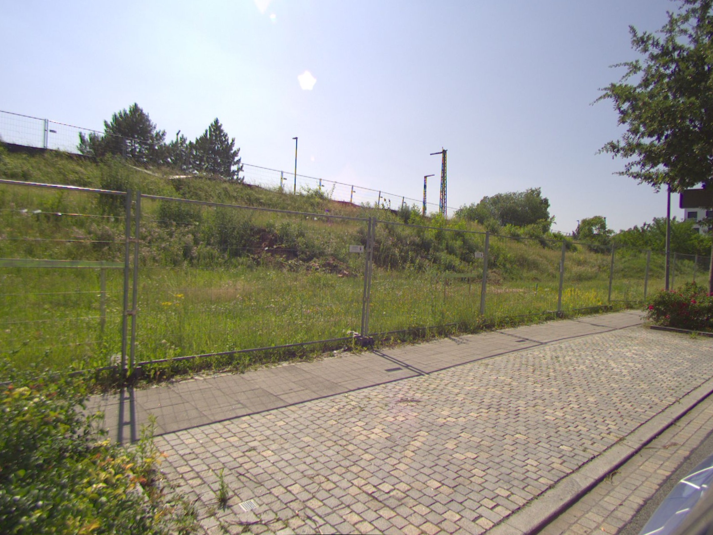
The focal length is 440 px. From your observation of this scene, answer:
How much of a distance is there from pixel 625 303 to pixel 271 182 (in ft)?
69.8

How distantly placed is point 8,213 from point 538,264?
31792 millimetres

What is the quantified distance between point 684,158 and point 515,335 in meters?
6.60

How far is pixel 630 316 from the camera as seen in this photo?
1243cm

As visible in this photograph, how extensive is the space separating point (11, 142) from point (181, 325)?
767 inches

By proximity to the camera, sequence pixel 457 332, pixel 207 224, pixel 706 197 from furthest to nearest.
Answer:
pixel 207 224 > pixel 706 197 > pixel 457 332

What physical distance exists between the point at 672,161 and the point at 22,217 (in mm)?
16924

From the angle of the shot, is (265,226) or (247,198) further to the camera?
(247,198)

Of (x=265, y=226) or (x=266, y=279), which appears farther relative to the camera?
(x=265, y=226)

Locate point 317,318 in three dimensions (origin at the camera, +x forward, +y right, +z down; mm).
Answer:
(7671, -673, 842)

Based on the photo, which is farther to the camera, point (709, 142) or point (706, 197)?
point (706, 197)

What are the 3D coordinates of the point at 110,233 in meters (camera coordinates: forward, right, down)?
(12.14, -6.90, -0.93)

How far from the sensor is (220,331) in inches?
227

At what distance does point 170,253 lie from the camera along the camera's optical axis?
13.5 metres

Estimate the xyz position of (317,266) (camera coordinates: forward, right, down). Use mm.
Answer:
(16944, -1519, -26)

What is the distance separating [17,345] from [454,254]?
75.4 ft

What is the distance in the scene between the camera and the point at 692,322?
10.6 meters

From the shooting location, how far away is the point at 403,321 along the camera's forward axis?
25.8 feet

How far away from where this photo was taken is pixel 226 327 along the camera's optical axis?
20.8 ft

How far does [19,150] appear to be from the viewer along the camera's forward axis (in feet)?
63.1

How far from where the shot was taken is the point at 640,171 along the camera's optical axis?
12706mm

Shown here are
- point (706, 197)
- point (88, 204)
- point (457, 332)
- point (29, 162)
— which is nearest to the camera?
point (457, 332)

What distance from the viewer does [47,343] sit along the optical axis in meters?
4.68
